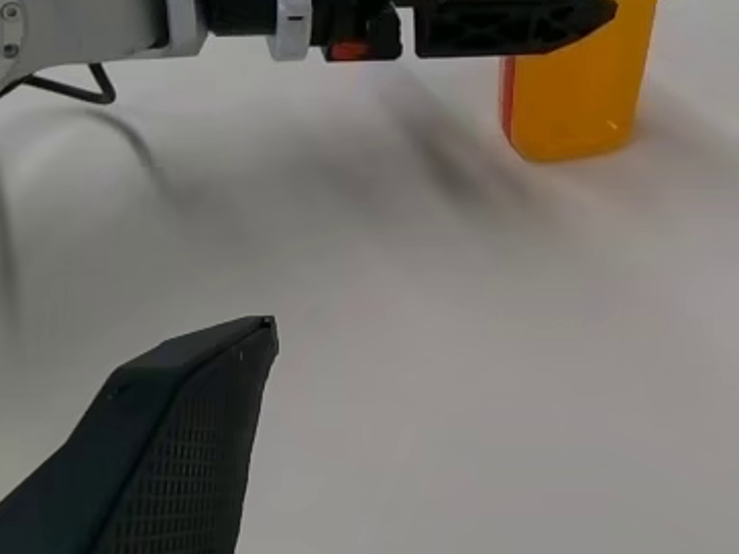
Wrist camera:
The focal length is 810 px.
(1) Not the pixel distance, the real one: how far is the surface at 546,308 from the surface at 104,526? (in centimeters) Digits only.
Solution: 21.9
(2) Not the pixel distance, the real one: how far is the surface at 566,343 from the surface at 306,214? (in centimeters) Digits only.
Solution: 11.3
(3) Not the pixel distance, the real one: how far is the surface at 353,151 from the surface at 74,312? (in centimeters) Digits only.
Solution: 12.6
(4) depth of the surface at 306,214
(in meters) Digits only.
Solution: 0.311
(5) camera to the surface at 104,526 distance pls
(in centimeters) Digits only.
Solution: 6.3
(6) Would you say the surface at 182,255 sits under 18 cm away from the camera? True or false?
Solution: false
